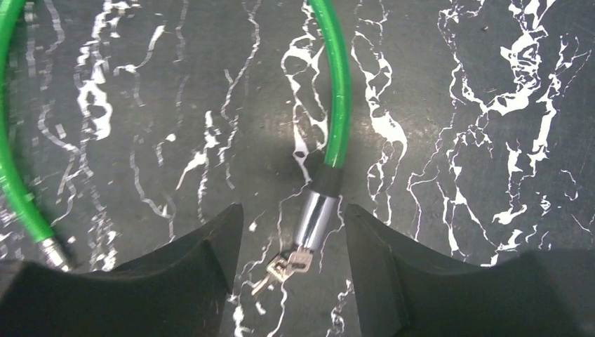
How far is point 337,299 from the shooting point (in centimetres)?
23.4

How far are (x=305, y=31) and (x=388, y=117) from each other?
0.266 ft

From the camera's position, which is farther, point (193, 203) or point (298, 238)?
point (193, 203)

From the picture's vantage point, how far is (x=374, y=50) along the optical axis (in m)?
0.20

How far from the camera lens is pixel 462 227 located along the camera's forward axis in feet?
0.71

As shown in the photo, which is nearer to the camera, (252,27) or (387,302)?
(387,302)

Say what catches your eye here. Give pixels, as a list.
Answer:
- green cable lock [337,84]

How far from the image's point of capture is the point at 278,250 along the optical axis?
23.2 centimetres

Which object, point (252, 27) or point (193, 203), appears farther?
point (193, 203)

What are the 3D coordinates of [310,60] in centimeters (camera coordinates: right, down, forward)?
(0.9, -7.6, 20.8)

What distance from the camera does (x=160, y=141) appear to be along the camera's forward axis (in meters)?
0.23

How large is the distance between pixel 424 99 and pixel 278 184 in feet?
0.39

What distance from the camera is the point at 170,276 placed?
0.232ft

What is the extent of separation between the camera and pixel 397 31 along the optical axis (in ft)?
0.65

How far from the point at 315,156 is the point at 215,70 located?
0.09m

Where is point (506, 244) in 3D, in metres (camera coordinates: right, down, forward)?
(0.148, 0.052, 0.214)

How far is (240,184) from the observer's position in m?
0.23

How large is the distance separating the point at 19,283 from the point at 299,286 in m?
0.22
